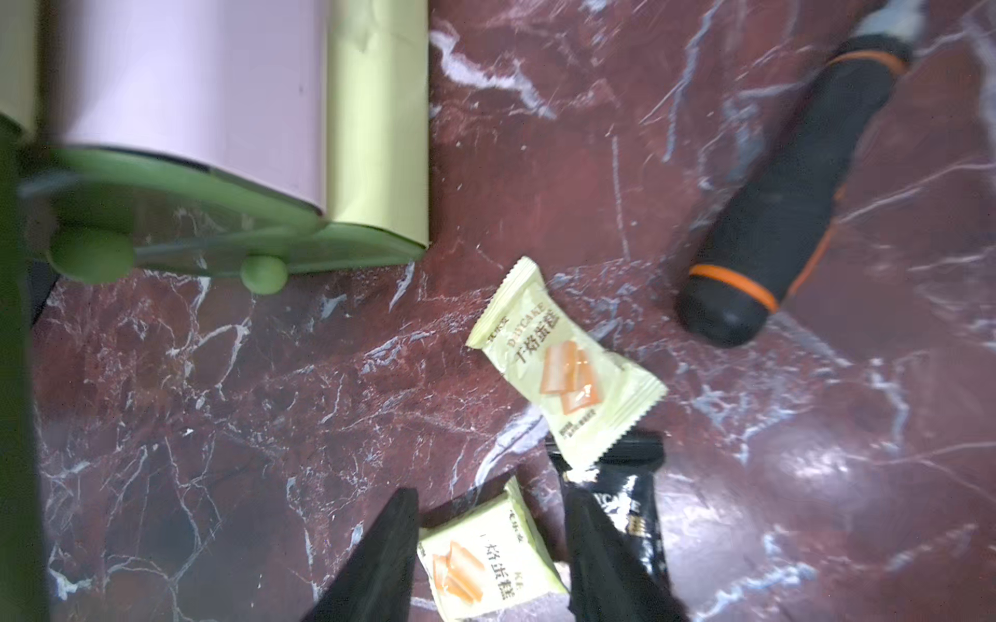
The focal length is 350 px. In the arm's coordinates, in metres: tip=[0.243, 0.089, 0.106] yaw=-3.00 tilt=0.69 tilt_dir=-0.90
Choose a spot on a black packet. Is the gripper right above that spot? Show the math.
Black packet: at (617, 478)
Spot straight below the gripper: (554, 439)
Gap right in the picture ≈ 0.027 m
Gap up in the picture ≈ -0.015 m
Picture right, in the arm's axes = (cos(yaw), sin(yaw)) = (cos(-3.00), sin(-3.00)) = (-0.990, -0.141)
Picture up, in the arm's axes = (-sin(yaw), cos(yaw)) = (0.141, -0.990)
Move = gap right × picture right + gap up × picture up = 0.027 × (-0.990, -0.141) + (-0.015) × (0.141, -0.990) = (-0.029, 0.011) m
Goal = tip + move = (0.243, 0.089) + (-0.029, 0.011) = (0.214, 0.100) m
Length of the move = √((-0.029)² + 0.011²) = 0.031 m
Lined up (within 0.02 m)? 0.031 ≥ 0.02, so no
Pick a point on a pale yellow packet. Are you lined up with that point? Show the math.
Pale yellow packet: at (593, 392)
Spot straight below the gripper: (554, 439)
Gap right in the picture ≈ 0.018 m
Gap up in the picture ≈ 0.022 m
Picture right, in the arm's axes = (cos(yaw), sin(yaw)) = (cos(-3.00), sin(-3.00)) = (-0.990, -0.141)
Picture up, in the arm's axes = (-sin(yaw), cos(yaw)) = (0.141, -0.990)
Move = gap right × picture right + gap up × picture up = 0.018 × (-0.990, -0.141) + 0.022 × (0.141, -0.990) = (-0.015, -0.024) m
Goal = tip + move = (0.243, 0.089) + (-0.015, -0.024) = (0.228, 0.065) m
Length of the move = √((-0.015)² + (-0.024)²) = 0.028 m
Lined up (within 0.02 m)? 0.028 ≥ 0.02, so no
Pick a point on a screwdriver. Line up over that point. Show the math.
Screwdriver: at (762, 249)
Spot straight below the gripper: (554, 439)
Gap right in the picture ≈ 0.082 m
Gap up in the picture ≈ 0.074 m
Picture right, in the arm's axes = (cos(yaw), sin(yaw)) = (cos(-3.00), sin(-3.00)) = (-0.990, -0.141)
Picture up, in the arm's axes = (-sin(yaw), cos(yaw)) = (0.141, -0.990)
Move = gap right × picture right + gap up × picture up = 0.082 × (-0.990, -0.141) + 0.074 × (0.141, -0.990) = (-0.071, -0.085) m
Goal = tip + move = (0.243, 0.089) + (-0.071, -0.085) = (0.172, 0.004) m
Length of the move = √((-0.071)² + (-0.085)²) = 0.111 m
Lined up before the move (within 0.02 m)? 0.111 ≥ 0.02, so no
